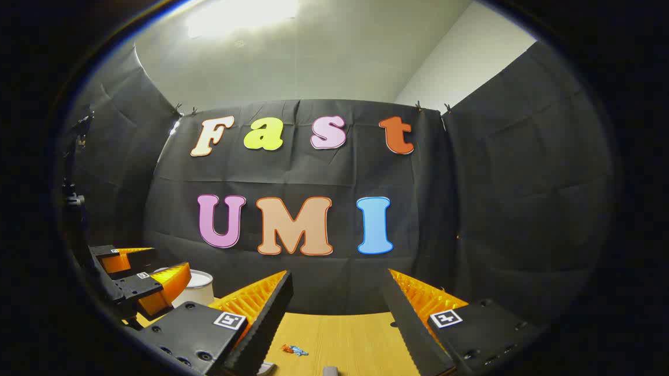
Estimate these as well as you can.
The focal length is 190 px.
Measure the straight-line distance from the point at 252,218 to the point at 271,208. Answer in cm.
9.8cm
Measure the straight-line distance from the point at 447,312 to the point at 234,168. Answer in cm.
92.2cm
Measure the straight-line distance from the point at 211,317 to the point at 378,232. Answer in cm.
71.9cm
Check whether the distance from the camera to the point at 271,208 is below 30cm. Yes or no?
no
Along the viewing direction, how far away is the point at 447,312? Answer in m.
0.061m
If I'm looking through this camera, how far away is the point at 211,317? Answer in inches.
2.1in
